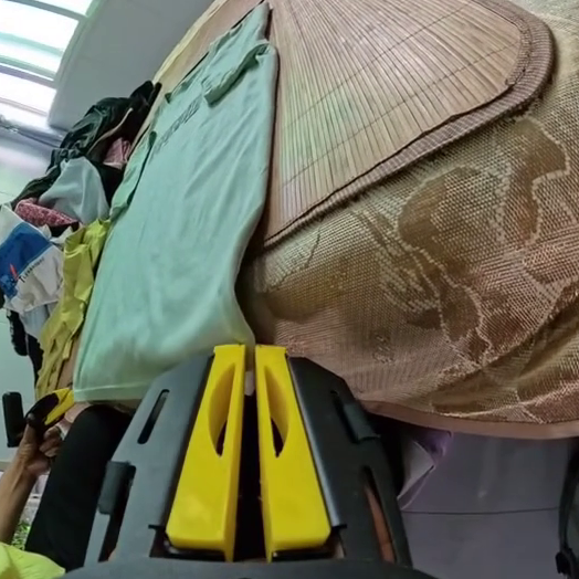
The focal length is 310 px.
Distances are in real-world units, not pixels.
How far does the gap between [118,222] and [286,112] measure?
57.8cm

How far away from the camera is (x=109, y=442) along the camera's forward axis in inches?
17.18

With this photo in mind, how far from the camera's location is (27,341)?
1.020m

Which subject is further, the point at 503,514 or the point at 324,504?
the point at 503,514

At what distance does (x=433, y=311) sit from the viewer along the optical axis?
6.04 inches

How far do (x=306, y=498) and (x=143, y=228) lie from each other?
0.518 metres

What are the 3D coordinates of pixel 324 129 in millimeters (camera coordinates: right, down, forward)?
(27, -116, 215)

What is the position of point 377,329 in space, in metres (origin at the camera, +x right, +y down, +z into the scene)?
(0.051, 0.022, 0.175)

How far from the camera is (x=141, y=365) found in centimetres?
32.4

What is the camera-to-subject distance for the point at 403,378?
0.629 ft

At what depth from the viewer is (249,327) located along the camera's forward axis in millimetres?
206

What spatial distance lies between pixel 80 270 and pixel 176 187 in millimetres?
520

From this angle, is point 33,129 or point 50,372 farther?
point 33,129

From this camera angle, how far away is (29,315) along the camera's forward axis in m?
0.921

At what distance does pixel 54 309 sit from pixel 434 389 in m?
1.029

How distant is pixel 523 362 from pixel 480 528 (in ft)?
1.784

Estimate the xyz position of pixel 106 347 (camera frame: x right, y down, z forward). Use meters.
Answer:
(-0.284, 0.080, 0.421)

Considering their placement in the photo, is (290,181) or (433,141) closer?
(433,141)

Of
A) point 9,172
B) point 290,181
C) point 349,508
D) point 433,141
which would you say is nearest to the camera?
point 349,508

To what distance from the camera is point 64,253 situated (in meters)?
0.745

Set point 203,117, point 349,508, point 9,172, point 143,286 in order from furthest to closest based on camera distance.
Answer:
point 9,172
point 203,117
point 143,286
point 349,508

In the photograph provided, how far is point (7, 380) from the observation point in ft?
5.025

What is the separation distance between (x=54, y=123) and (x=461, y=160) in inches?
130.67
